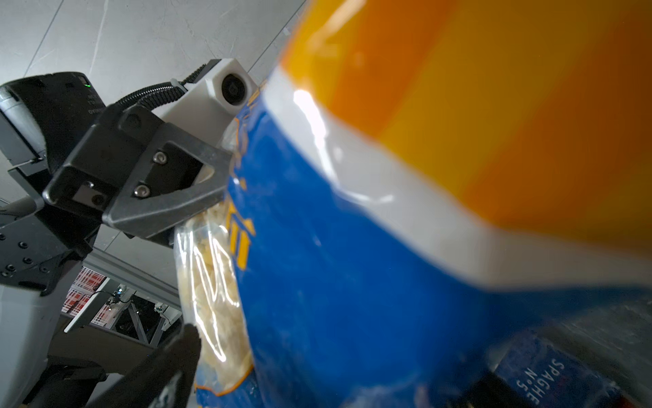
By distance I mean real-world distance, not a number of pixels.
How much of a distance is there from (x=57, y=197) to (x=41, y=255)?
13.1 cm

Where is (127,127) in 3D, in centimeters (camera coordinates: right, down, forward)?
(-10.8, -4.2, 13.4)

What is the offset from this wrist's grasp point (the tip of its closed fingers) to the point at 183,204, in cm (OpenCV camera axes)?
(-6.7, -5.0, 2.7)

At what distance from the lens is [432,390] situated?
0.208ft

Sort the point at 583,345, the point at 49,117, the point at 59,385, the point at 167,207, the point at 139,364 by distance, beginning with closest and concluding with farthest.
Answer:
1. the point at 139,364
2. the point at 167,207
3. the point at 49,117
4. the point at 583,345
5. the point at 59,385

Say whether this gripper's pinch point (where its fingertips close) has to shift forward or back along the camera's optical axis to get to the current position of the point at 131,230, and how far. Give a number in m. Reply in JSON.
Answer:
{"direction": "forward", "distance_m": 0.034}

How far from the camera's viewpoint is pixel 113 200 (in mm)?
132

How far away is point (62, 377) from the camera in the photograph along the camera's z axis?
0.301 metres

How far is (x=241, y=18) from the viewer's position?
15.36 inches

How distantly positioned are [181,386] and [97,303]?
3.174ft

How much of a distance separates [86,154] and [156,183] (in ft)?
0.116

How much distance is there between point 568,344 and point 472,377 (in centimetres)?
32.9

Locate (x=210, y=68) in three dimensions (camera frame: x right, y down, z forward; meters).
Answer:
(-0.081, -0.102, 0.183)

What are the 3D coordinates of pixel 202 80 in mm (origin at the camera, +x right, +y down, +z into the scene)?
(-83, -87, 172)

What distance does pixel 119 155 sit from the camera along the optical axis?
0.437ft

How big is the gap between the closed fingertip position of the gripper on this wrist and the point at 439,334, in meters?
0.062

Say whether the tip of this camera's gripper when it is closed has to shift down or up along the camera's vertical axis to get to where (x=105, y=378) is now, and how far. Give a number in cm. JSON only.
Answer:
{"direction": "down", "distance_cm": 18.1}

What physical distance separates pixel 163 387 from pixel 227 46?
471mm

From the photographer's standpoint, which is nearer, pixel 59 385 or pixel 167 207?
pixel 167 207

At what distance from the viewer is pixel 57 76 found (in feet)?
0.519

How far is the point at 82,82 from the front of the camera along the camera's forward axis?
0.166m

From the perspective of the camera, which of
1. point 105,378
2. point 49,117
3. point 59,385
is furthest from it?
point 105,378

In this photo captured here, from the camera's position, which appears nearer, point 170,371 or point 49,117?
point 170,371

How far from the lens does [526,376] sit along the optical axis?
24.1cm

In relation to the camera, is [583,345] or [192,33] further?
[192,33]

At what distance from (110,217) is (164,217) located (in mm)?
29

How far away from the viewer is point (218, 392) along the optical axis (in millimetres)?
101
